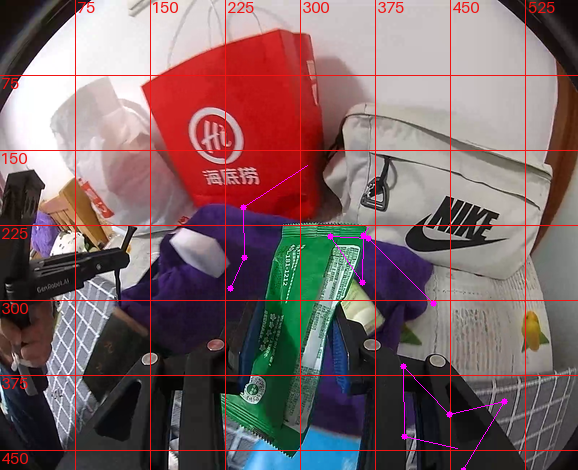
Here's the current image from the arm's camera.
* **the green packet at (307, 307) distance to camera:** 4 inches
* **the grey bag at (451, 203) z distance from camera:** 8 inches
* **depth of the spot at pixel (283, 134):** 9 inches
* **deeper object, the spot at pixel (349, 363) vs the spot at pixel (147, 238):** the spot at pixel (147, 238)
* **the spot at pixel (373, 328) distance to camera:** 8 inches
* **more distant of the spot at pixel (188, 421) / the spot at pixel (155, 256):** the spot at pixel (155, 256)
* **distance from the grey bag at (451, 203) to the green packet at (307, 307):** 8 inches
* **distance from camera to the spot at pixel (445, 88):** 9 inches
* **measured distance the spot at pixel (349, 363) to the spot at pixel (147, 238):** 18 inches
